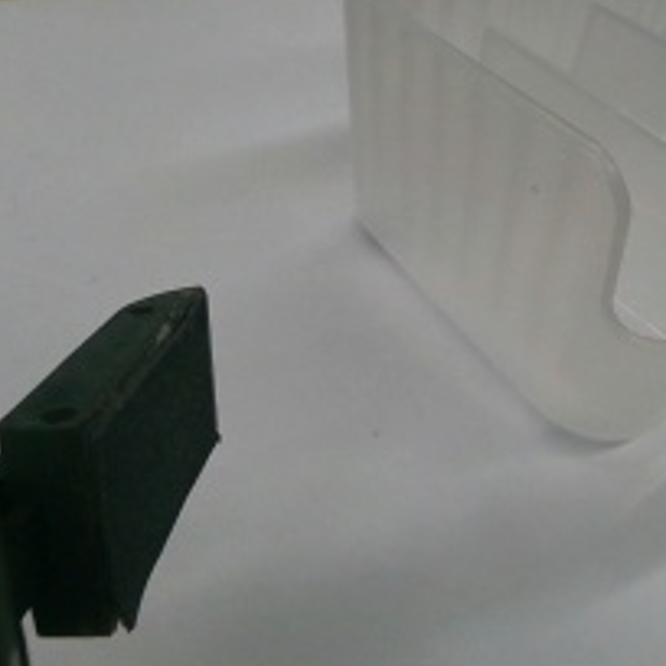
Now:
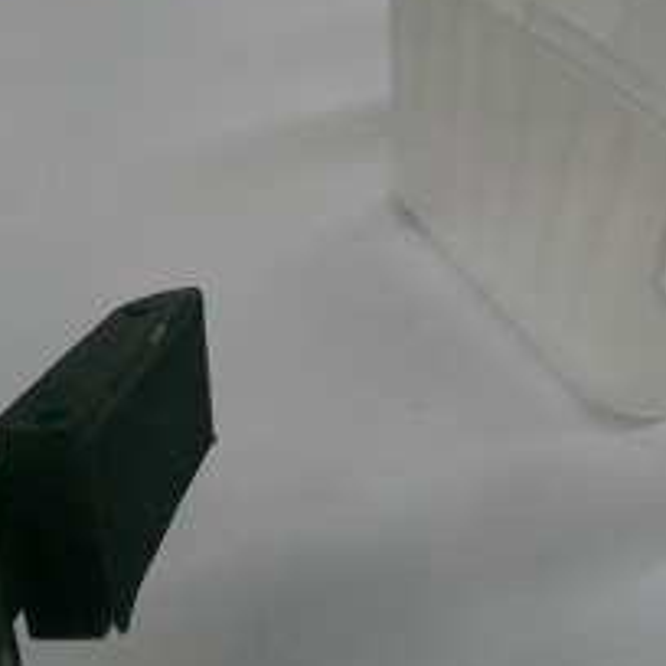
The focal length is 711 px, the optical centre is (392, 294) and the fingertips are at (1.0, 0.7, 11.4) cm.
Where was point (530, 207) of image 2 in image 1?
[486, 232]
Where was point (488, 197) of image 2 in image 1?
[446, 223]
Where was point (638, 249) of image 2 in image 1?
[584, 275]
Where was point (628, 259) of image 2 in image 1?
[576, 285]
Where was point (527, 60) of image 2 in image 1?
[475, 89]
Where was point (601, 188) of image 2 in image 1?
[550, 213]
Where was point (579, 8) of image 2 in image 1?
[538, 35]
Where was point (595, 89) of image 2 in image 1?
[539, 118]
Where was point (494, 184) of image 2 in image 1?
[452, 210]
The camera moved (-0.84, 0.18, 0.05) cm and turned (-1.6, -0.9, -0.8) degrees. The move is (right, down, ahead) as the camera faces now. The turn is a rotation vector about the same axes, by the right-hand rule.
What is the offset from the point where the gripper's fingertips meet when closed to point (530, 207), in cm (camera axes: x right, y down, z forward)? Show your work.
Match in image 1: (486, 232)
Lens distortion: small
Corrected for the turn = (486, 232) rotated by (1.6, 0.9, 0.8) degrees = (499, 213)
Shift in x = 499 - 530 = -31 px
Pixels from centre = 499 - 392 = 107 px
Depth = (focal length * move right - pixels from centre * move ahead) / shift = (711 * (-0.84) - 107 * 0.05) / (-31) = (-597.24 - 5.35) / (-31) = -602.59 / (-31) = 19.4 cm
Right of the camera = (x - centre x) * depth / focal length = (530 - 392) * 19.4 / 711 = 3.8 cm
Down from the camera = (y - centre y) * depth / focal length = (207 - 294) * 19.4 / 711 = -2.4 cm
Offset = (right, down, depth) - fingertips = (3.8, -2.4, 19.4) - (1.0, 0.7, 11.4) = (2.8, -3.1, 8.0) cm
Is that point where the fingertips would close? no
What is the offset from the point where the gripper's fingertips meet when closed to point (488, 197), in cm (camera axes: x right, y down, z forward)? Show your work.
Match in image 1: (446, 223)
Lens distortion: small
Corrected for the turn = (446, 223) rotated by (1.6, 0.9, 0.8) degrees = (459, 204)
Shift in x = 459 - 488 = -29 px
Pixels from centre = 459 - 392 = 67 px
Depth = (focal length * move right - pixels from centre * move ahead) / shift = (711 * (-0.84) - 67 * 0.05) / (-29) = (-597.24 - 3.35) / (-29) = -600.59 / (-29) = 20.7 cm
Right of the camera = (x - centre x) * depth / focal length = (488 - 392) * 20.7 / 711 = 2.8 cm
Down from the camera = (y - centre y) * depth / focal length = (197 - 294) * 20.7 / 711 = -2.8 cm
Offset = (right, down, depth) - fingertips = (2.8, -2.8, 20.7) - (1.0, 0.7, 11.4) = (1.8, -3.5, 9.3) cm
Is that point where the fingertips would close? no
